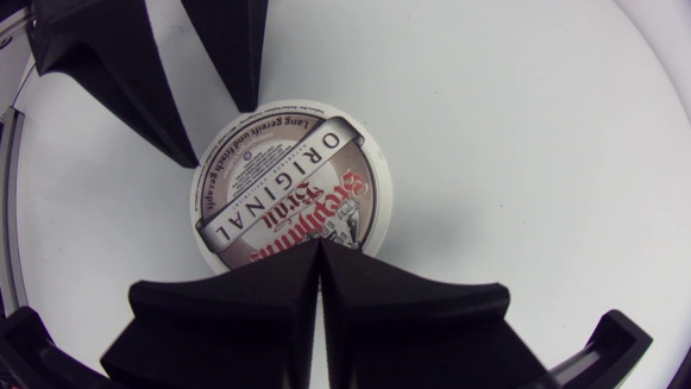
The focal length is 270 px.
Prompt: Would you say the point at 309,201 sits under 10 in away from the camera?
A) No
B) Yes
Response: B)

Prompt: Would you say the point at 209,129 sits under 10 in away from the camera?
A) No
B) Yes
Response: B)

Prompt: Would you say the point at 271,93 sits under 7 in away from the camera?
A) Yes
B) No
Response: A)

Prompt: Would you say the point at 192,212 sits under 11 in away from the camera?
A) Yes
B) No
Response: A)

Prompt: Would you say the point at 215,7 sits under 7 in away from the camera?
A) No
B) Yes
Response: B)

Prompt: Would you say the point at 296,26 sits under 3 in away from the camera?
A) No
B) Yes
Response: A)

